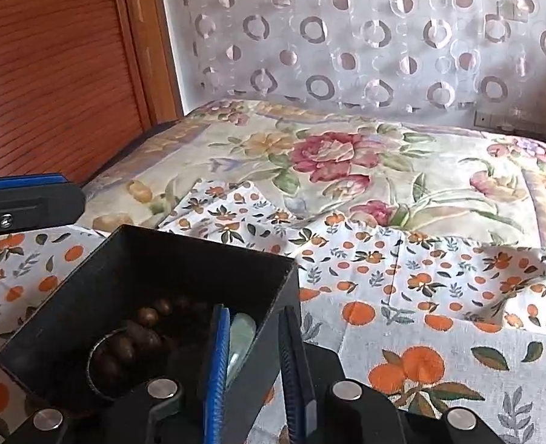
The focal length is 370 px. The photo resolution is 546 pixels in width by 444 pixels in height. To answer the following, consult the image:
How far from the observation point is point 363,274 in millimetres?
630

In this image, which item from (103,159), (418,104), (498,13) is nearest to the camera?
(103,159)

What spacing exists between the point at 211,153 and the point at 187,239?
2.907 feet

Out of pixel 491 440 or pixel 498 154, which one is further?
pixel 498 154

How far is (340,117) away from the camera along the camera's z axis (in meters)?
1.25

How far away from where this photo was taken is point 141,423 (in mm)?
64

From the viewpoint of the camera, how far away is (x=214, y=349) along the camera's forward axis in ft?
0.31

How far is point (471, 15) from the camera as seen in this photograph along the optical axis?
141.8 cm

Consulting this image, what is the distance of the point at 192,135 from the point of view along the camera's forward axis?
3.784 ft

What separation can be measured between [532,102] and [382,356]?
194.5 cm

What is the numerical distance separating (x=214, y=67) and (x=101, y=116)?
1179 mm

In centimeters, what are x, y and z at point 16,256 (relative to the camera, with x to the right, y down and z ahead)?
(-26.8, 3.6, 32.2)

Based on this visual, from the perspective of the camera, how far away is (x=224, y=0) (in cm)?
181.8

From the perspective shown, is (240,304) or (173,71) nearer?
(240,304)

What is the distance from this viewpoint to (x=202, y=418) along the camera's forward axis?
0.07 m

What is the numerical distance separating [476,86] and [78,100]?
1774 mm

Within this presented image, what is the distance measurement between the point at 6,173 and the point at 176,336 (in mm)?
870

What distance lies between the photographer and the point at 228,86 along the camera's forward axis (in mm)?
2127

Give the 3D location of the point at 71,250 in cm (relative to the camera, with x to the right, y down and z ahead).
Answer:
(-19.3, 2.7, 32.0)

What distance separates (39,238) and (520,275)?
2.309 ft

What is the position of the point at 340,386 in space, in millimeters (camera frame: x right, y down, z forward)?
(16, 38, 79)

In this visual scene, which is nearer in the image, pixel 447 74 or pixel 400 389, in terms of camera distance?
pixel 400 389

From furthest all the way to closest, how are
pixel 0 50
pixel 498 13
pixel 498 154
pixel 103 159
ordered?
1. pixel 498 13
2. pixel 103 159
3. pixel 498 154
4. pixel 0 50
